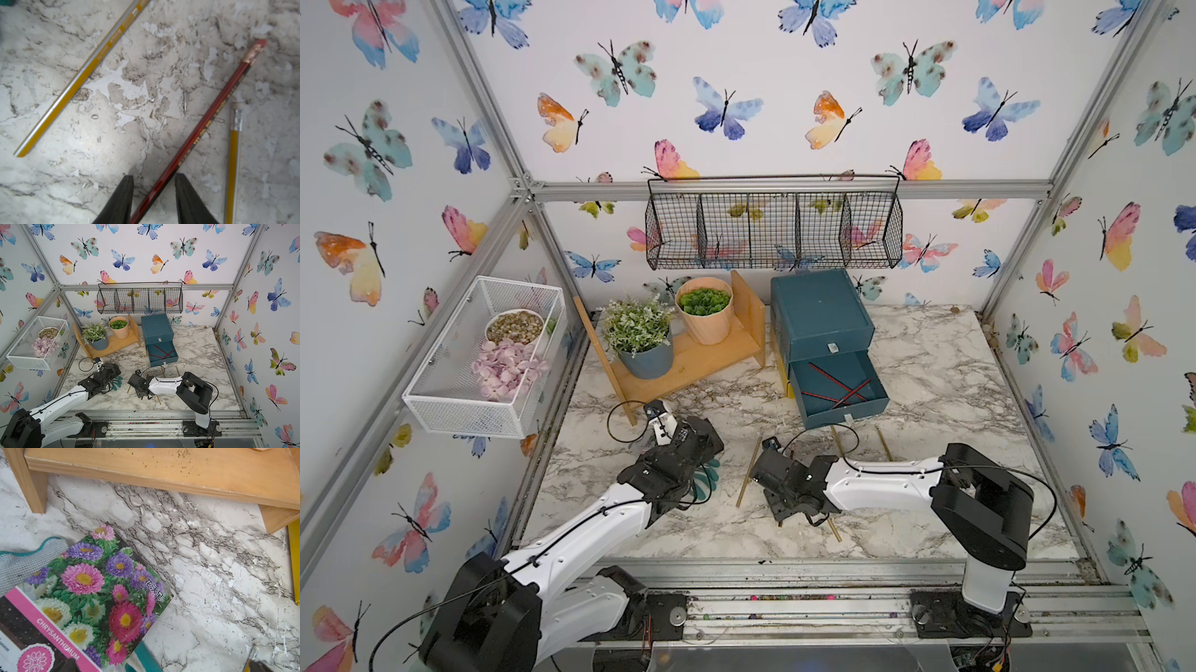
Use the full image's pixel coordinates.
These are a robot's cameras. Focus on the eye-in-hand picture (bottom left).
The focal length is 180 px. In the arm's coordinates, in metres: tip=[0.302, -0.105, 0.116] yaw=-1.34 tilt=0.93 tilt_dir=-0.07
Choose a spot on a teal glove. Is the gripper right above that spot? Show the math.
Teal glove: at (152, 671)
Spot straight below the gripper: (127, 661)
Gap right in the picture: about 0.026 m
Gap up in the picture: about -0.008 m
Picture right, in the arm's axes = (cos(yaw), sin(yaw)) = (cos(-1.34), sin(-1.34)) = (0.229, -0.973)
Picture up, in the arm's axes = (-sin(yaw), cos(yaw)) = (0.973, 0.229)
Move = gap right * picture right + gap up * picture up = 0.026 * (0.229, -0.973) + (-0.008) * (0.973, 0.229) = (-0.002, -0.027) m
Target = tip + move = (0.302, -0.105) + (-0.002, -0.027) = (0.300, -0.132) m
Distance to move = sqrt((-0.002)^2 + (-0.027)^2) = 0.027 m
Lined up (within 0.02 m)? 0.027 >= 0.02, so no
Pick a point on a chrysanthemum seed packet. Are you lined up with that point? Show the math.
Chrysanthemum seed packet: at (56, 615)
Spot straight below the gripper: (127, 661)
Gap right in the picture: about -0.065 m
Gap up in the picture: about 0.036 m
Picture right, in the arm's axes = (cos(yaw), sin(yaw)) = (cos(-1.34), sin(-1.34)) = (0.229, -0.973)
Picture up, in the arm's axes = (-sin(yaw), cos(yaw)) = (0.973, 0.229)
Move = gap right * picture right + gap up * picture up = -0.065 * (0.229, -0.973) + 0.036 * (0.973, 0.229) = (0.020, 0.071) m
Target = tip + move = (0.302, -0.105) + (0.020, 0.071) = (0.322, -0.034) m
Distance to move = sqrt(0.020^2 + 0.071^2) = 0.074 m
Lined up (within 0.02 m)? 0.074 >= 0.02, so no
